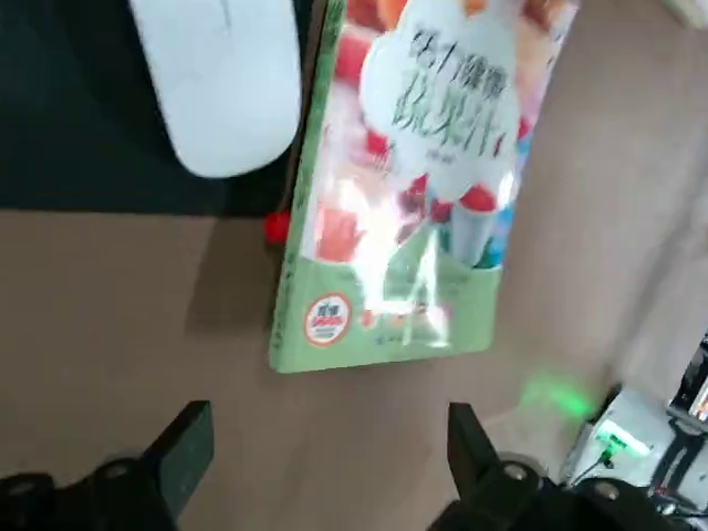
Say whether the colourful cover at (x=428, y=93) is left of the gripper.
no
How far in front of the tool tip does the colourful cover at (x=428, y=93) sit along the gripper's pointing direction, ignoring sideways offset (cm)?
9.3 cm
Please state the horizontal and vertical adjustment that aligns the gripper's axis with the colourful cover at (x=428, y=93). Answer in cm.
right: 4.6 cm, up: 13.6 cm
